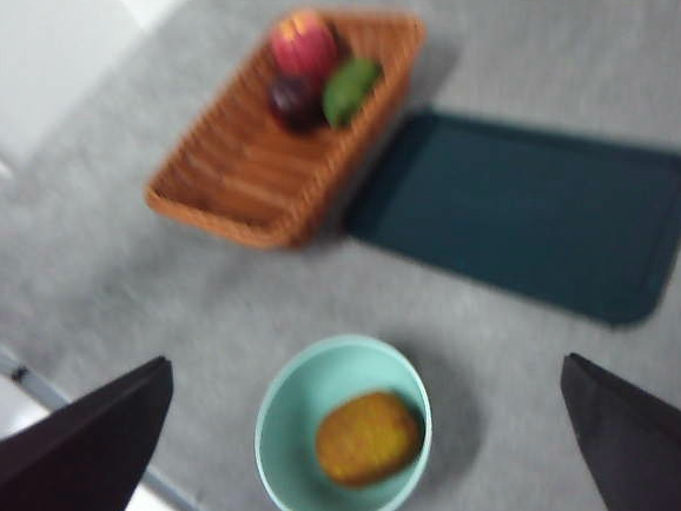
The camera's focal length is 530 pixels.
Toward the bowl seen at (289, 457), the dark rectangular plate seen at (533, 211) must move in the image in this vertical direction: down.
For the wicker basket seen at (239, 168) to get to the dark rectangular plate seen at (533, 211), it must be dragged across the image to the right.
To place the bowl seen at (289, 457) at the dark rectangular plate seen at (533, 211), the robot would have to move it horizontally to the right in the image.
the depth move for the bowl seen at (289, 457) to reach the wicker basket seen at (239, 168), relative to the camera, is farther
